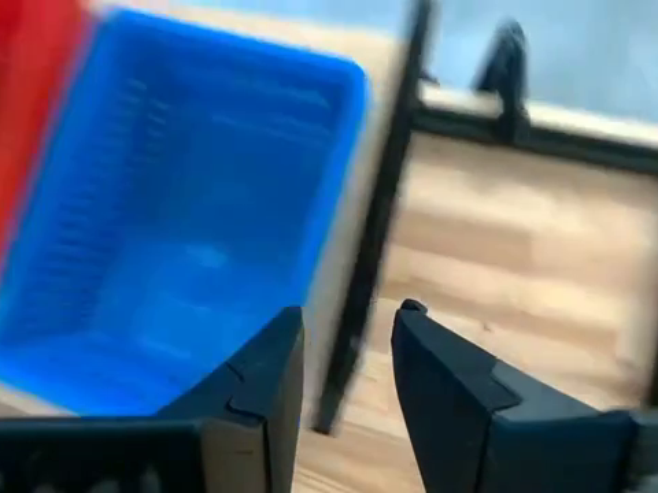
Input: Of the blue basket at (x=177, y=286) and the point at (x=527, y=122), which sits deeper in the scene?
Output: the point at (x=527, y=122)
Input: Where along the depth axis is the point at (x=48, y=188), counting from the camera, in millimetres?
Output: 166 millimetres
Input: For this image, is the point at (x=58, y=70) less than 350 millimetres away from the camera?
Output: yes
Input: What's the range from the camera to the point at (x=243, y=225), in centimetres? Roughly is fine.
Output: 21 centimetres
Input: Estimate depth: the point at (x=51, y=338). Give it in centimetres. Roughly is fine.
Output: 18 centimetres
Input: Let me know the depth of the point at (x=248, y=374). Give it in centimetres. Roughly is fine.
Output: 7 centimetres
